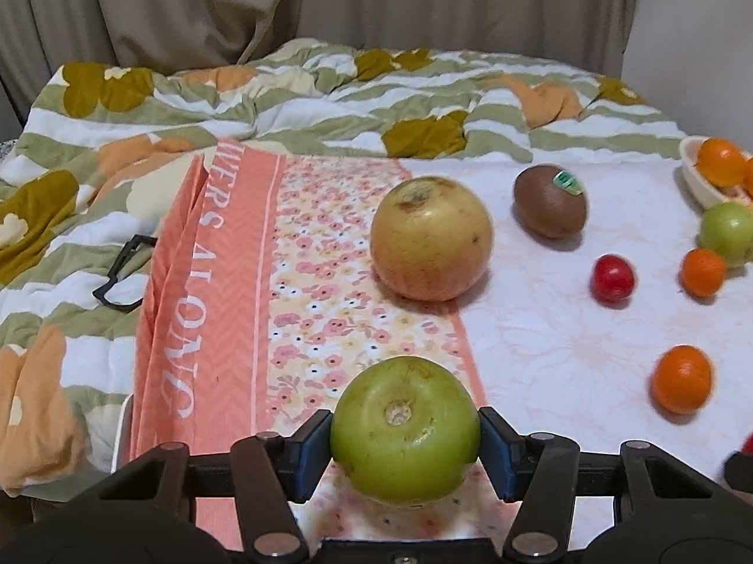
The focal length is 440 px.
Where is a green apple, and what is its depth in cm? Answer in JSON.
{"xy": [404, 430], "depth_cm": 12.4}
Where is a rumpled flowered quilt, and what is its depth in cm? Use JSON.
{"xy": [55, 193], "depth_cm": 59.8}
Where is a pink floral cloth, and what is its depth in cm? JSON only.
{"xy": [301, 286], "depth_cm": 26.1}
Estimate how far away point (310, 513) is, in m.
0.176
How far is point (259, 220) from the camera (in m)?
0.304
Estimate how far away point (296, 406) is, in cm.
20.9
